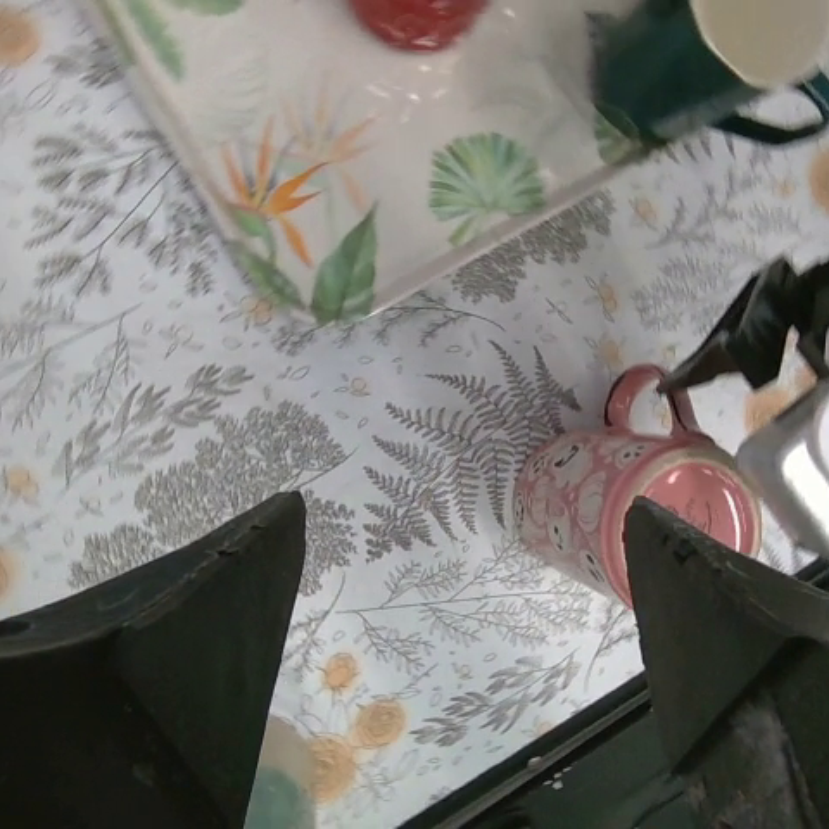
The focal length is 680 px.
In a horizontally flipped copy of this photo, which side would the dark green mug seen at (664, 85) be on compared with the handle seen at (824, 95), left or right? Right.
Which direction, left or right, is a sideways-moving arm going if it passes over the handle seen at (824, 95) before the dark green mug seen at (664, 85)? Left.
